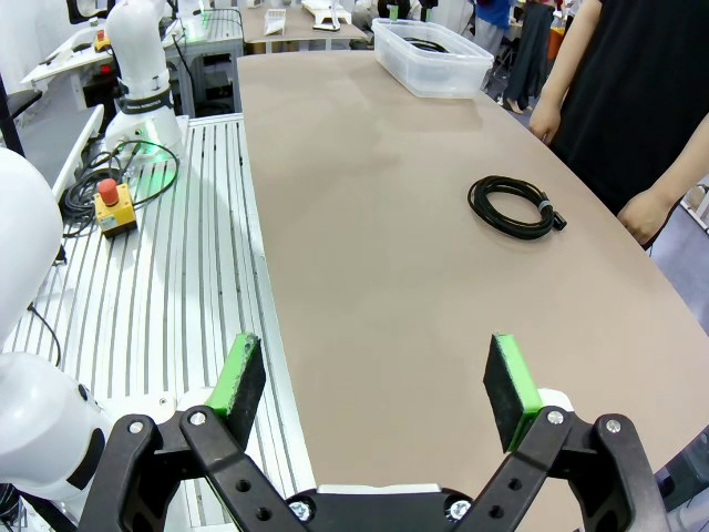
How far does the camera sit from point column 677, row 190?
57.2 cm
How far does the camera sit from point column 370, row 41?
177.7 cm
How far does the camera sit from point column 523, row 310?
44.7 cm
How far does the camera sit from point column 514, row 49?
307.5 cm
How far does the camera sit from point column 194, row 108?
205.6 cm
